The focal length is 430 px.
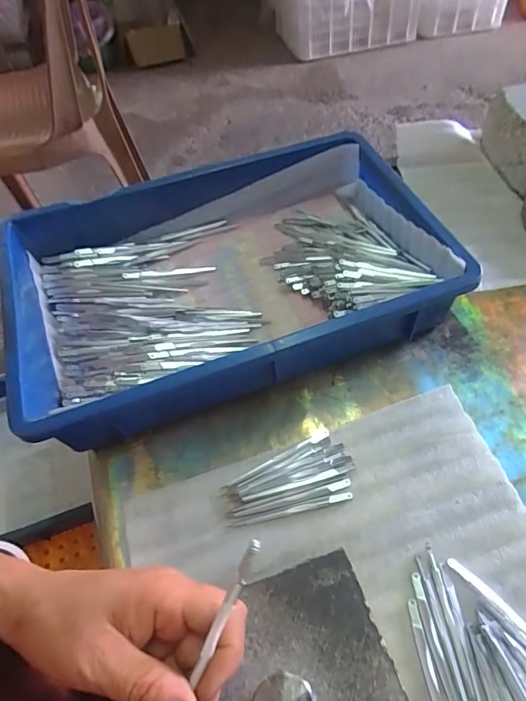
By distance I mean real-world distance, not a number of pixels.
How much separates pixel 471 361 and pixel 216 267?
0.314m

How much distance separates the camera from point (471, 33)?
7.387 feet

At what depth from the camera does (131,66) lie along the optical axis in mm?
2302

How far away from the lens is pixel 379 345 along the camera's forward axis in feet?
1.464

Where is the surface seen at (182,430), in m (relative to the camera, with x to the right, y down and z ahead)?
(-0.074, 0.082, 0.421)

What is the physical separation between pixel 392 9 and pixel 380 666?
8.247 ft

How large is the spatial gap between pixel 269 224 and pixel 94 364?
0.282 metres

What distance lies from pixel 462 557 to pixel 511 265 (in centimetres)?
35.5

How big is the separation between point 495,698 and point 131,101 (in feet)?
7.384

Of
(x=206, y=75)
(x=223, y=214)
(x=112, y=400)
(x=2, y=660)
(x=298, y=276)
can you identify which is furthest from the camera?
(x=206, y=75)

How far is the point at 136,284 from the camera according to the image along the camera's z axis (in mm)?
524

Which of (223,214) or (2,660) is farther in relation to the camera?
(223,214)

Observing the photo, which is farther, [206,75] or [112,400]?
[206,75]

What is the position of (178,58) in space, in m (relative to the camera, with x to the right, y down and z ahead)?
(-0.354, -1.282, 2.195)

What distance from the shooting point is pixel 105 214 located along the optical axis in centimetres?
54.6

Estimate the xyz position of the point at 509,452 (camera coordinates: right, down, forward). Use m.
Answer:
(0.225, 0.094, 0.361)

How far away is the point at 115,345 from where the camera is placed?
470mm

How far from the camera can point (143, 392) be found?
0.363 meters

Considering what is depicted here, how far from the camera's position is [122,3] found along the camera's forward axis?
7.466 ft

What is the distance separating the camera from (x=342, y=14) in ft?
6.697

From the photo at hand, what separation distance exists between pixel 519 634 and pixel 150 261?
523 mm

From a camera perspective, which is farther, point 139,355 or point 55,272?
point 55,272

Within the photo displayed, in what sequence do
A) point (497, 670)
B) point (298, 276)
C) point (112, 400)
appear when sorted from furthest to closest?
point (298, 276) → point (112, 400) → point (497, 670)
